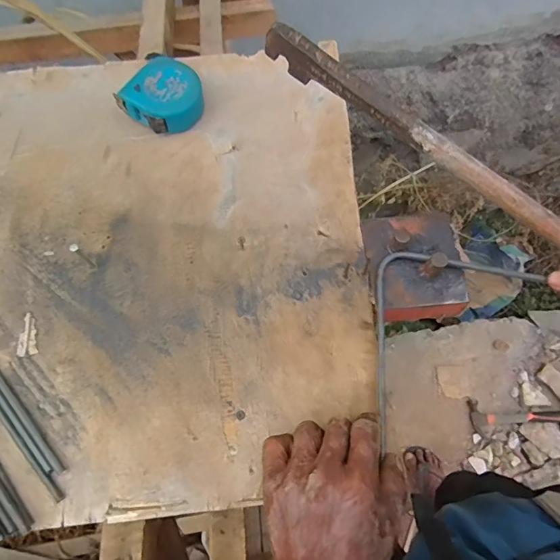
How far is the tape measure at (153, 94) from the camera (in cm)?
48.8
